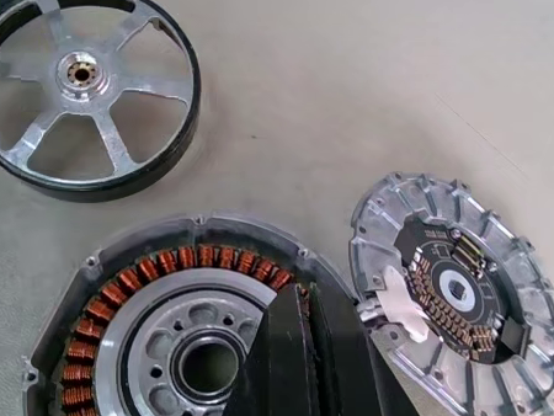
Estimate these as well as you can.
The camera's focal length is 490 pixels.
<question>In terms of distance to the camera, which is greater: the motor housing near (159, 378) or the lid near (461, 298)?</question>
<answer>the lid</answer>
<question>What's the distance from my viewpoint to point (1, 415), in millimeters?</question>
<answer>about 130 millimeters</answer>
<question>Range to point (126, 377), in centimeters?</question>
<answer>about 11.9 centimeters</answer>
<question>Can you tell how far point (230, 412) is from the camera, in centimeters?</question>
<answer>about 6.6 centimeters</answer>
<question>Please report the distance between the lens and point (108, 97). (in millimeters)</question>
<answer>about 165 millimeters</answer>
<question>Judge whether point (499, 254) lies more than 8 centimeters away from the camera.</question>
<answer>yes</answer>
